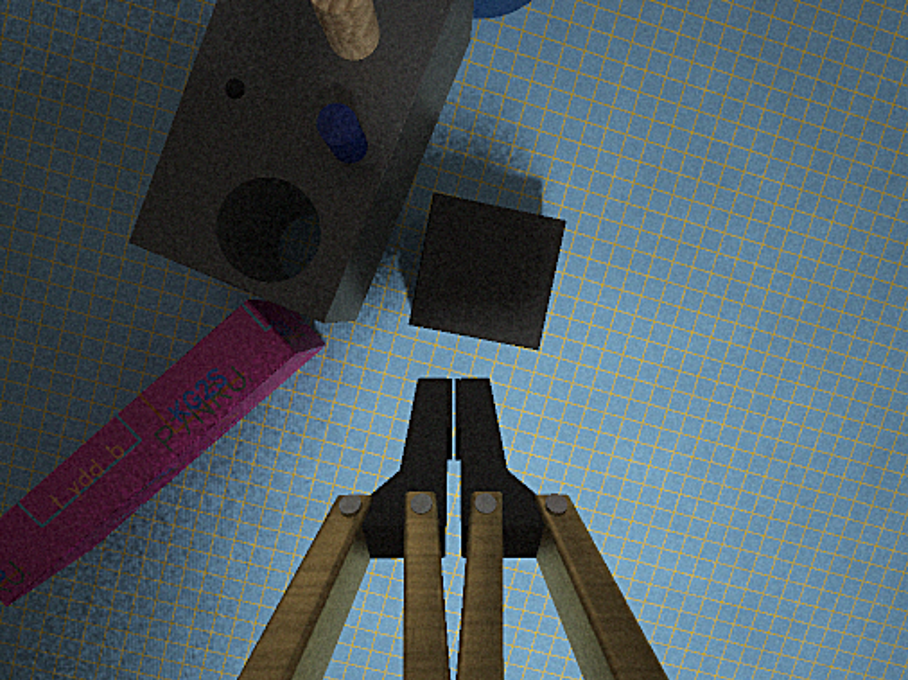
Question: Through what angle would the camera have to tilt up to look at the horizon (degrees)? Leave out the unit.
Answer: 86

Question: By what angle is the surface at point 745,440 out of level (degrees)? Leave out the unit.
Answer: 0

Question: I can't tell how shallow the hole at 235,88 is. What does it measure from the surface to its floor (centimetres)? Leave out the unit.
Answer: 1.0

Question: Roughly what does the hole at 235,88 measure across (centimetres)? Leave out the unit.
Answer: 0.8

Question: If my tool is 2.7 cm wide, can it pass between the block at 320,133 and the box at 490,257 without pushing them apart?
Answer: No

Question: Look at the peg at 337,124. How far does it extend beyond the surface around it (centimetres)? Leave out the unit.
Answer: 1.8

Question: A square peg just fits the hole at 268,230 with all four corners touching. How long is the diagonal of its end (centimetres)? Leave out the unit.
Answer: 4.2

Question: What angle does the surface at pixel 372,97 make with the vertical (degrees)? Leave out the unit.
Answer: 90

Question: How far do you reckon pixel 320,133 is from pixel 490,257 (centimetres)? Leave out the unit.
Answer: 8.4

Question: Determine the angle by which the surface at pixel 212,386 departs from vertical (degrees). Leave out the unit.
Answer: 90

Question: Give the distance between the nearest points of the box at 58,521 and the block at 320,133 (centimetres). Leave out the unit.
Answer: 0.5

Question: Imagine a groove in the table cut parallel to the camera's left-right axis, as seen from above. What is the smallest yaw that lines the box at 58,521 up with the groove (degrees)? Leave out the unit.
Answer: 41

